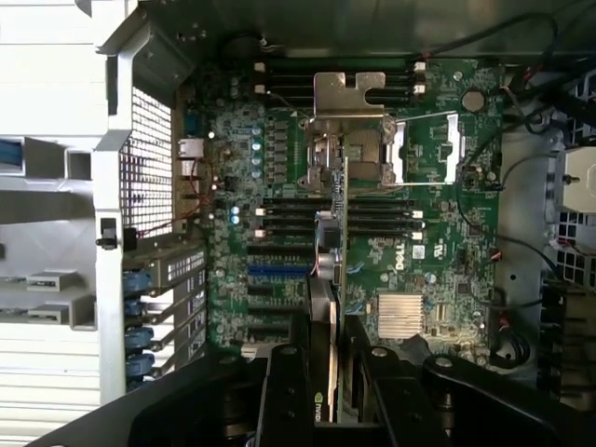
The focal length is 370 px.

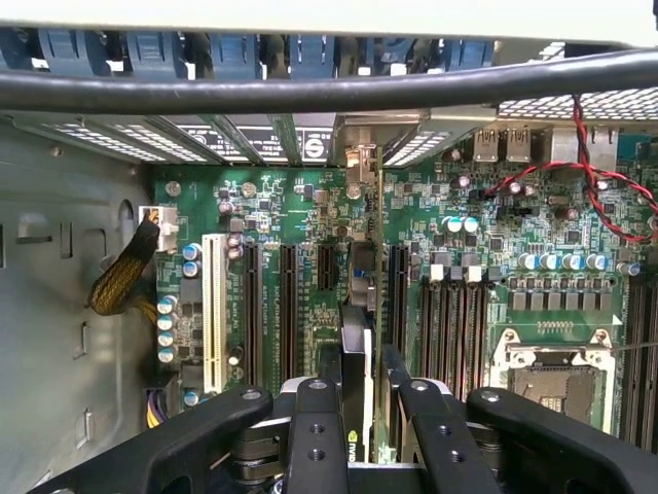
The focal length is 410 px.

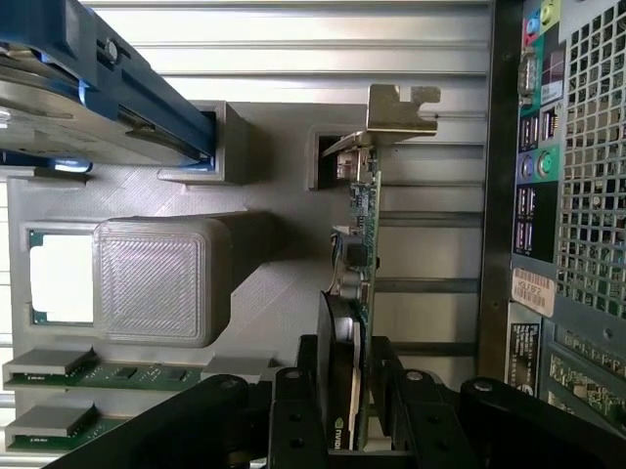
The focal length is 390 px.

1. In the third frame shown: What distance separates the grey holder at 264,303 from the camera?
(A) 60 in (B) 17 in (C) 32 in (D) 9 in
D
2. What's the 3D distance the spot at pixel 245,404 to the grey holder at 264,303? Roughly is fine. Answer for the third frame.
5 in
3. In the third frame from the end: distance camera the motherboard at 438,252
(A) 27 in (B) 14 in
B
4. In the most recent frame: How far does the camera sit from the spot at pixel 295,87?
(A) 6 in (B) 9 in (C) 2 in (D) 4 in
B
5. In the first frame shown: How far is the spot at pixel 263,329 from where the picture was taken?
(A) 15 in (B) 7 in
A
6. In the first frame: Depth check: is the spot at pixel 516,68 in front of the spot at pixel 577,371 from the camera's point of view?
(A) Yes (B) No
B
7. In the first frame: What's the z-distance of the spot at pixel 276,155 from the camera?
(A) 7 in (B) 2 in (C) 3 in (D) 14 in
D
